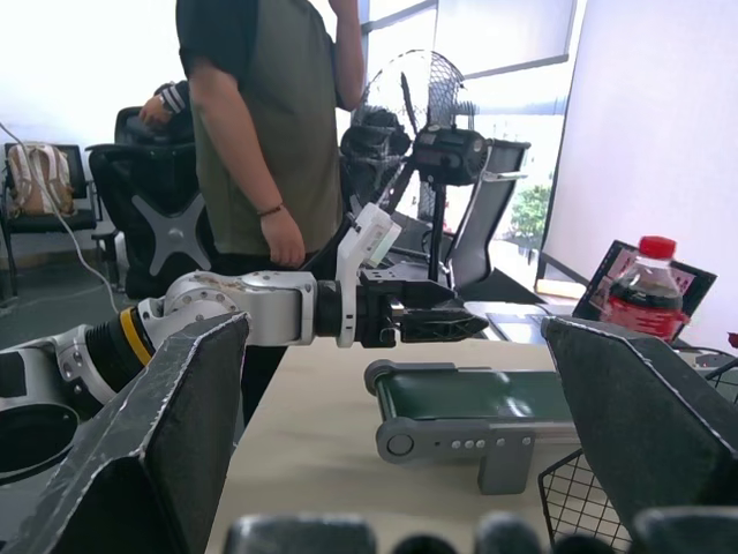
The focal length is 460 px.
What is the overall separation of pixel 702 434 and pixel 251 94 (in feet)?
3.225

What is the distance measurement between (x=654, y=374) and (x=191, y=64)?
0.958m

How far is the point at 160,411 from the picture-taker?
0.062 m

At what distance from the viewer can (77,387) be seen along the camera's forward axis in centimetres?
32.4

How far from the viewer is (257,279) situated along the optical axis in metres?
0.370

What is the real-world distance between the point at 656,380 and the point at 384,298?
12.16 inches

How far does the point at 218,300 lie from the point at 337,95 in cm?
84.2

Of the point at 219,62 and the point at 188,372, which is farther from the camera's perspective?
the point at 219,62

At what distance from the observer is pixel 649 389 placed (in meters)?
0.070

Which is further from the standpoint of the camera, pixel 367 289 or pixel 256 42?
pixel 256 42

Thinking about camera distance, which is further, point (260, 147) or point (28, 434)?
point (260, 147)

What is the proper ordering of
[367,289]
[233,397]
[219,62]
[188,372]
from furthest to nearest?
[219,62]
[367,289]
[233,397]
[188,372]

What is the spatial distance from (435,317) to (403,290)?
36mm

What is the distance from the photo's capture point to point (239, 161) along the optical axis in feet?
2.896

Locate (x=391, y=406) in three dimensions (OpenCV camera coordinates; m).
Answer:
(0.024, 0.112, 0.398)

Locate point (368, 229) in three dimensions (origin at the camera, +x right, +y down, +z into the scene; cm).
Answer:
(0.4, -3.8, 35.9)

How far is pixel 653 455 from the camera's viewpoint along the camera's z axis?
0.227ft

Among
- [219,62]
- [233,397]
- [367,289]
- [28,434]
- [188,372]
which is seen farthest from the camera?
[219,62]

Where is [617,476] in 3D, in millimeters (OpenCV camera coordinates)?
(44, 34, 79)

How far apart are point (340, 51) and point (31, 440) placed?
949 mm

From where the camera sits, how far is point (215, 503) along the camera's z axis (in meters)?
0.082

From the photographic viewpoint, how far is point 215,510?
8.3cm

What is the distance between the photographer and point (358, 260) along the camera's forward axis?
14.37 inches
